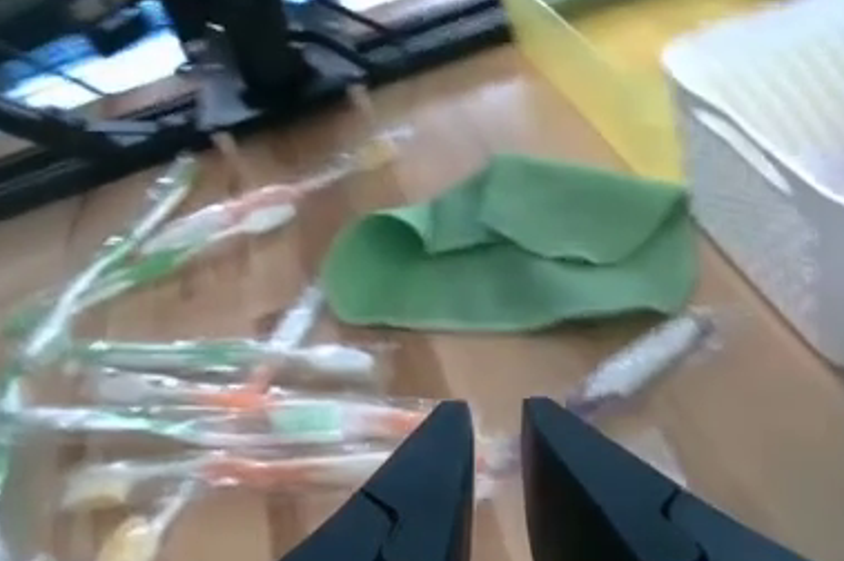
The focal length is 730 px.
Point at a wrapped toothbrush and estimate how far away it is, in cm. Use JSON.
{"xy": [635, 366], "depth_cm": 29.2}
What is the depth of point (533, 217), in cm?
36.9
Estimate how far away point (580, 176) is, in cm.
38.3
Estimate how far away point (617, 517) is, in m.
0.068
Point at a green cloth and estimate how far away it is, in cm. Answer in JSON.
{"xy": [513, 243], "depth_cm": 36.3}
